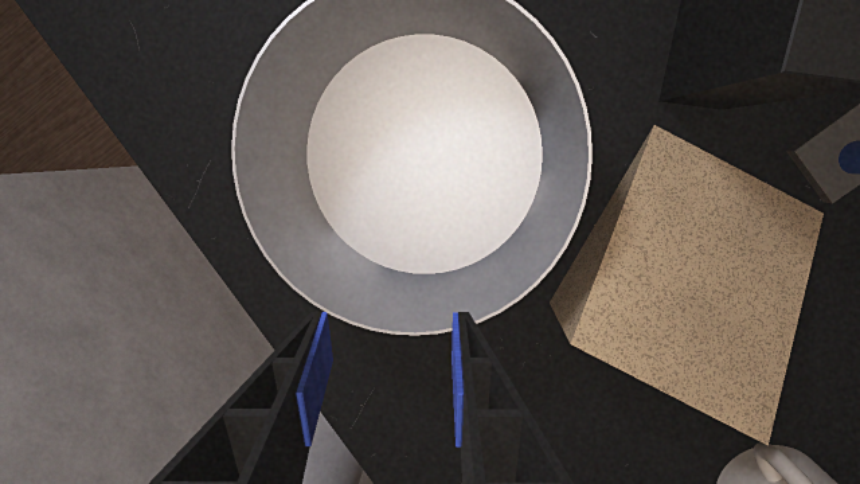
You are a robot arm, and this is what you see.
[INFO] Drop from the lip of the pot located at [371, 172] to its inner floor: 3.2 inches
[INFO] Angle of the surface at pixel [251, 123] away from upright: 1°
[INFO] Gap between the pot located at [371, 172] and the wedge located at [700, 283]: 1.2 inches
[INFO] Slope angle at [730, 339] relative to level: 29°
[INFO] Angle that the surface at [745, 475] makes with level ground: 90°
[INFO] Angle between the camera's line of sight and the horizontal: 78°
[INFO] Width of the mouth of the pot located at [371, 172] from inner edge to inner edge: 6.7 inches
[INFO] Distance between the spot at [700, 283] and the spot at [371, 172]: 8.2 inches
